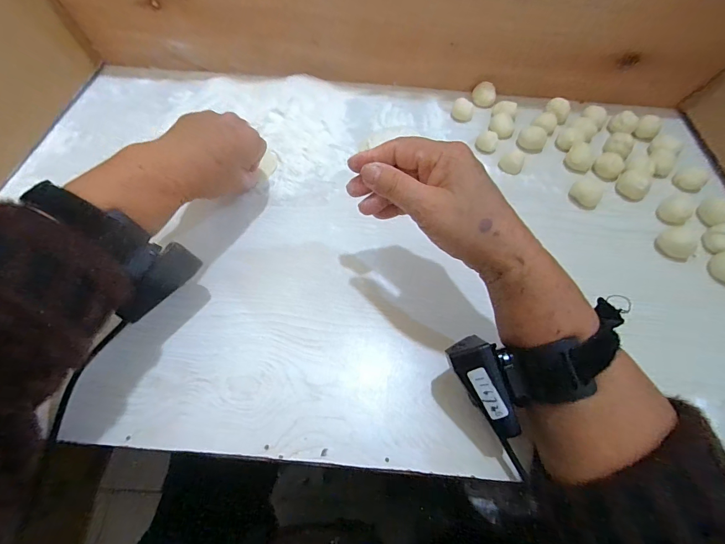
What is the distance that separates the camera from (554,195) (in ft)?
1.39

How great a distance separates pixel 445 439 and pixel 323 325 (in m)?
0.14

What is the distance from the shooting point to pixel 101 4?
441 millimetres

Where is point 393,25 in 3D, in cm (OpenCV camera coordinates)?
(3.8, -29.9, 44.7)

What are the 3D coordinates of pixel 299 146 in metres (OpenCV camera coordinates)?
(-0.076, -0.151, 0.442)

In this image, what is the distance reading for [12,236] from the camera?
0.20 metres

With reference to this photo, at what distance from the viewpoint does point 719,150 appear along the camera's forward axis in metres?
0.45

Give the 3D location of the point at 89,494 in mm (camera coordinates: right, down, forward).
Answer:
(-644, 526, 869)

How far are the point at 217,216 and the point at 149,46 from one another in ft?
0.94

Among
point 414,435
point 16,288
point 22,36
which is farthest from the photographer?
point 22,36

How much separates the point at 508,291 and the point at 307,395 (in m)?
0.18

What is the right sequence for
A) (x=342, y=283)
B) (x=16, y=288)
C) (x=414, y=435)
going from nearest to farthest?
(x=16, y=288), (x=414, y=435), (x=342, y=283)

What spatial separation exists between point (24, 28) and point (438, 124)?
0.50 m

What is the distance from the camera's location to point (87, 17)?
0.45 meters

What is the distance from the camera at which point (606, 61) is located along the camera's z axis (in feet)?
1.53

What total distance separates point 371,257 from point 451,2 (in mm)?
322

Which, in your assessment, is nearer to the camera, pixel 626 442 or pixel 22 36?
pixel 626 442

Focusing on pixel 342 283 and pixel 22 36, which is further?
pixel 22 36

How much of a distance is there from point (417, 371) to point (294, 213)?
0.21 meters

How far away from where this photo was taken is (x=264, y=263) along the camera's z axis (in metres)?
0.37

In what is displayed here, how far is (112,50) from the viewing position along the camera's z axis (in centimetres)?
48.8

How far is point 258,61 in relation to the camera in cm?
49.5

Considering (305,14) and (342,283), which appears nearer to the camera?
(342,283)
